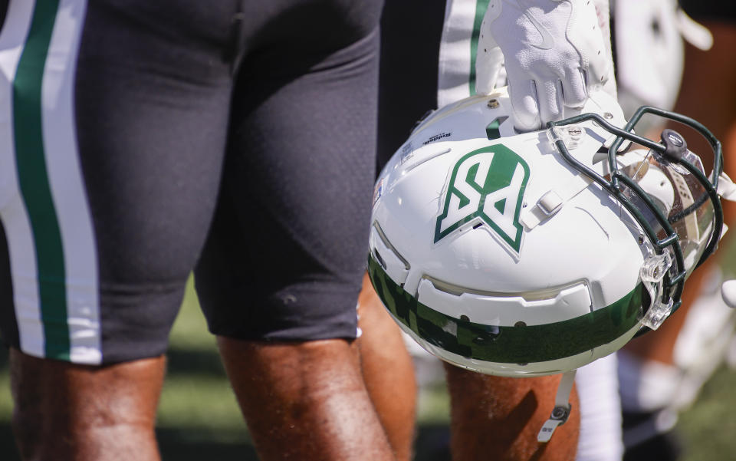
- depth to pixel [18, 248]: 1.3 meters
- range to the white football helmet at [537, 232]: 1.3 meters
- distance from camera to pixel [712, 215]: 1.3 meters
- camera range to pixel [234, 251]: 1.5 meters
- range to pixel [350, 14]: 1.4 meters
